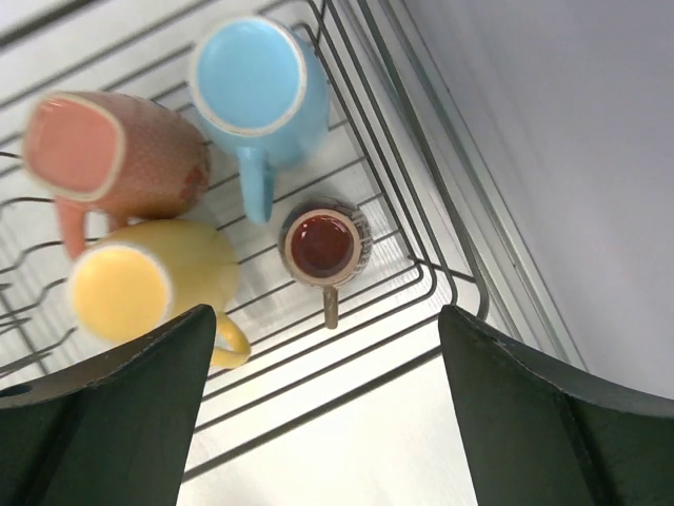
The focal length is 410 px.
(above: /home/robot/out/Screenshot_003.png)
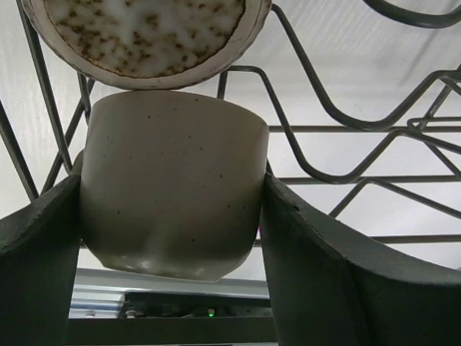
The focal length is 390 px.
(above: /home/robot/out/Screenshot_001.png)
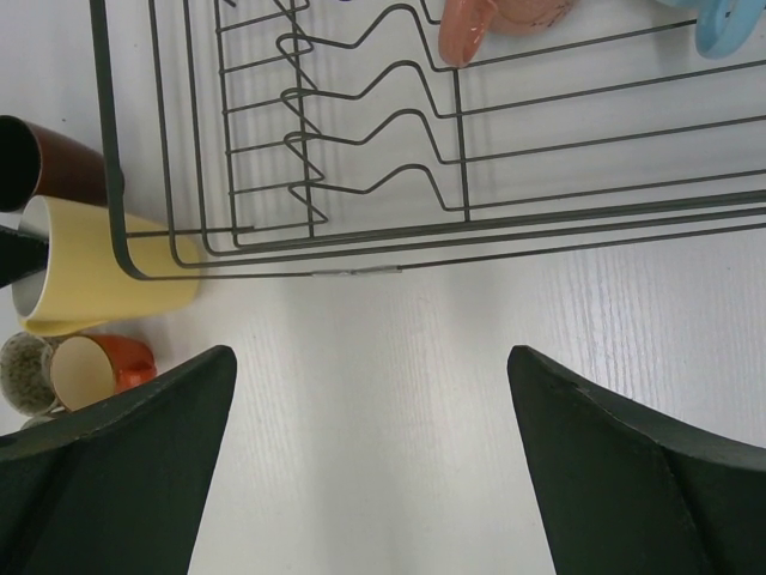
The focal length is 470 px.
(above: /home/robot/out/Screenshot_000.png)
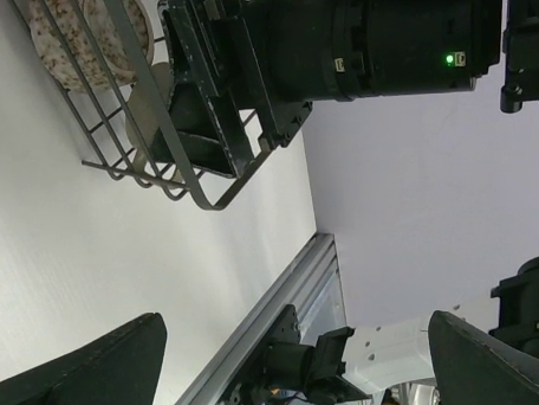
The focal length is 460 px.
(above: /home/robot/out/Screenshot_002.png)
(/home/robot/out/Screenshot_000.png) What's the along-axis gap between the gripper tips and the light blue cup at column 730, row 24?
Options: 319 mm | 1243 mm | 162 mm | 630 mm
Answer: 162 mm
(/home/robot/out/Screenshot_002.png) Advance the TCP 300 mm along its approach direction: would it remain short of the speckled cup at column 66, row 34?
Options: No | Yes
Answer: No
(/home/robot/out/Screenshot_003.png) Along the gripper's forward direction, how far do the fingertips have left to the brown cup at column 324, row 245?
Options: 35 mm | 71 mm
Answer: 71 mm
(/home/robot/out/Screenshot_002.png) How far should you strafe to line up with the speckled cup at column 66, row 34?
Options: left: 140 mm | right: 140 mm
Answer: left: 140 mm
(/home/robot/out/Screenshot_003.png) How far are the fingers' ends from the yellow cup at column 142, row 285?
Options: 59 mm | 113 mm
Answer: 113 mm
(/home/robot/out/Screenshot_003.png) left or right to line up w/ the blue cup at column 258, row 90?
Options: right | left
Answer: left
